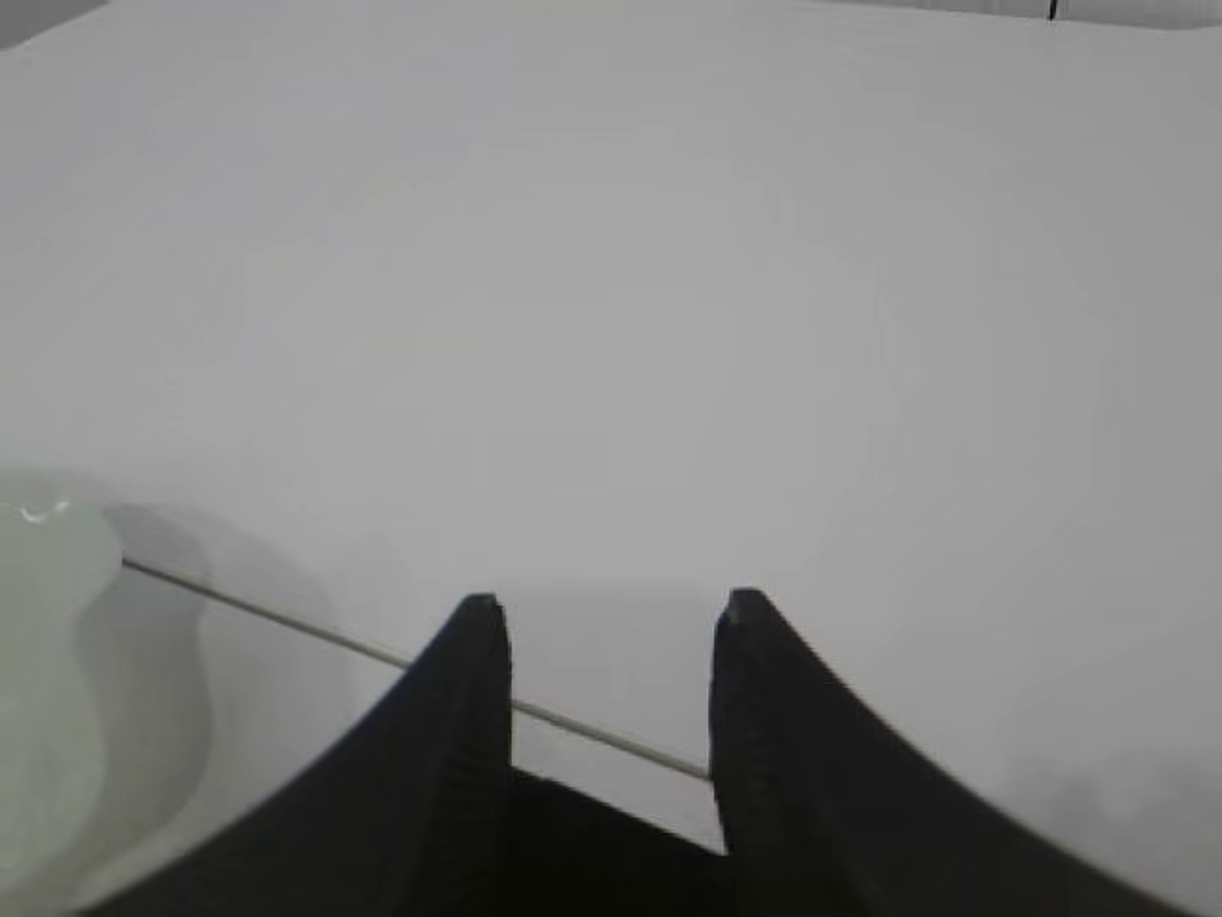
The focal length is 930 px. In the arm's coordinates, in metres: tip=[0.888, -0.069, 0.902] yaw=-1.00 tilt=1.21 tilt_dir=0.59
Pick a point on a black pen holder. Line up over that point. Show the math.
Black pen holder: at (611, 843)
Spot straight below the gripper: below the picture
Gap right in the picture ~ -0.001 m
Gap up in the picture ~ -0.016 m, after correcting for the viewing angle (in raw pixels, the point is above the landing spot)
Picture right, in the arm's axes = (cos(yaw), sin(yaw)) = (cos(-1.00), sin(-1.00)) = (0.540, -0.841)
Picture up, in the arm's axes = (-sin(yaw), cos(yaw)) = (0.841, 0.540)
Move = gap right * picture right + gap up * picture up = -0.001 * (0.540, -0.841) + (-0.016) * (0.841, 0.540) = (-0.014, -0.008) m
Target = tip + move = (0.888, -0.069) + (-0.014, -0.008) = (0.874, -0.077) m
Distance to move = sqrt((-0.014)**2 + (-0.008)**2) = 0.016 m
Lined up before moving (within 0.02 m)? 0.016 < 0.02, so yes
